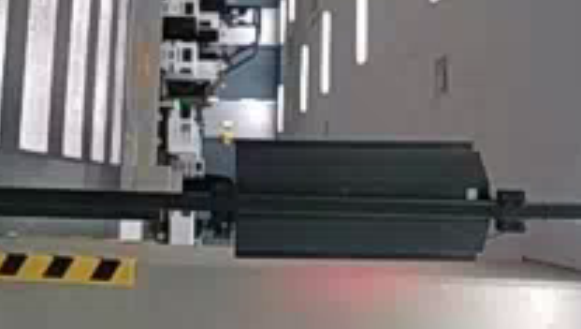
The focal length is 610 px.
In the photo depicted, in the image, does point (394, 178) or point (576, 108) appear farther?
point (576, 108)

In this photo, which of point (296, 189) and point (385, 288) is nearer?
point (296, 189)

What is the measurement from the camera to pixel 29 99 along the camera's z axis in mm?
3307

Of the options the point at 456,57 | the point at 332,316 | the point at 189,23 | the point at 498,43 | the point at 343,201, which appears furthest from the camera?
the point at 189,23

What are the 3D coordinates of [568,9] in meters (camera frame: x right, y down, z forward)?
(1.283, -0.732, 3.025)

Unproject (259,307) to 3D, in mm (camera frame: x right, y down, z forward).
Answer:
(-130, 551, 2432)

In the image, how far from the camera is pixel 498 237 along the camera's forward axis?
364.0cm

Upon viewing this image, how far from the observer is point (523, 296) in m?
2.547

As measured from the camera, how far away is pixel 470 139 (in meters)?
4.132

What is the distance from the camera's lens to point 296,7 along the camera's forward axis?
7.890 meters

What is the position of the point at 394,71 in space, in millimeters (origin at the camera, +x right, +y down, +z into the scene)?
(921, -854, 5712)

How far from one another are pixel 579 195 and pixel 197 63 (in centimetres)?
596.7

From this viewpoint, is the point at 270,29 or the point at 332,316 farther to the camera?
the point at 270,29

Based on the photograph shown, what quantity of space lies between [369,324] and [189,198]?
1112 millimetres

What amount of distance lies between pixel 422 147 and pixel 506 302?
3.196ft

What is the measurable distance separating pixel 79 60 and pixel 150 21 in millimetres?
2894

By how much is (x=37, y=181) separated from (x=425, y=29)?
316.4cm

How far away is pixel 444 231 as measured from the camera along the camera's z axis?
1839mm

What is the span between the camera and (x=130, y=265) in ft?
7.808

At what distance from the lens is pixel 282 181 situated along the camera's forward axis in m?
1.750

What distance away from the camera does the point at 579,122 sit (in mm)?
2959

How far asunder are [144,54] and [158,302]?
5.367 m

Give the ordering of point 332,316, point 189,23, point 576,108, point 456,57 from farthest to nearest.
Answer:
point 189,23, point 456,57, point 576,108, point 332,316
